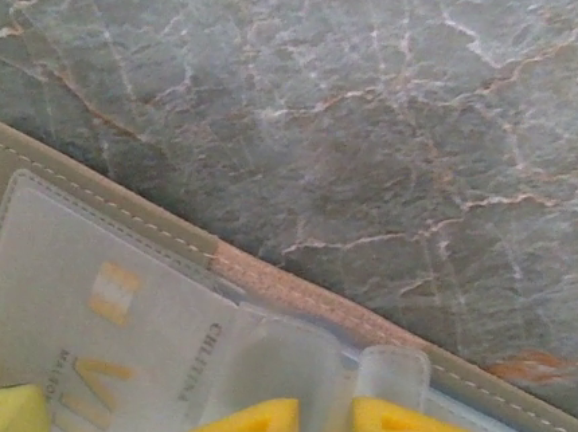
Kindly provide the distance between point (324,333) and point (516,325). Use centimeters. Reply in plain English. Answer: Measured point to point, point (324,333) and point (516,325) are 3.6 cm apart.
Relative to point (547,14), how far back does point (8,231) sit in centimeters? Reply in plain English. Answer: Relative to point (547,14), point (8,231) is further back by 2.9 cm.
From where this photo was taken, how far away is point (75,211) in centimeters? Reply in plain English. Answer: Point (75,211) appears at a camera distance of 10.9 cm.
